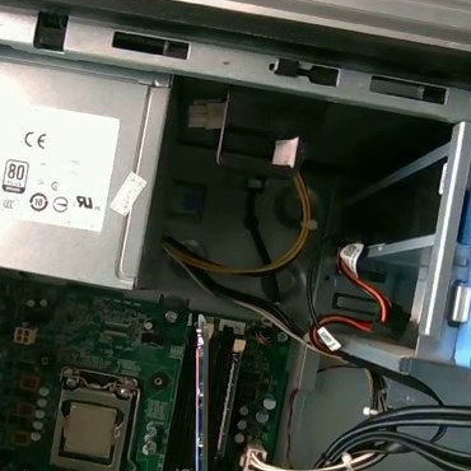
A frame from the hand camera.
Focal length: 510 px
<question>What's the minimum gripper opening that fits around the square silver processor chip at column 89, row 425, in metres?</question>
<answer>I'd put it at 0.032 metres.</answer>
